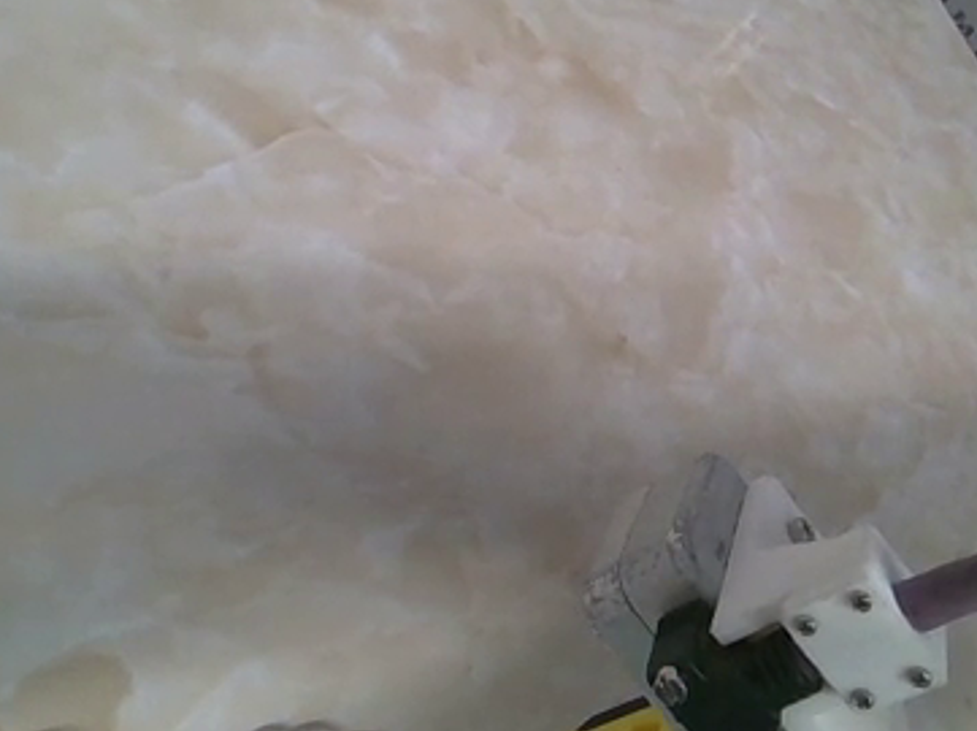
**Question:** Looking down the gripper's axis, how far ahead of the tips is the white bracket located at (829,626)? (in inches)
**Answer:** 1.8in ahead.

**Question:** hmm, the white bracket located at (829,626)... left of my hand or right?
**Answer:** Right, as far as I can tell.

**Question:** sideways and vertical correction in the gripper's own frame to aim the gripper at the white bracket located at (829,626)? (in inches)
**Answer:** You'd move 1.9in right and 1.4in down.

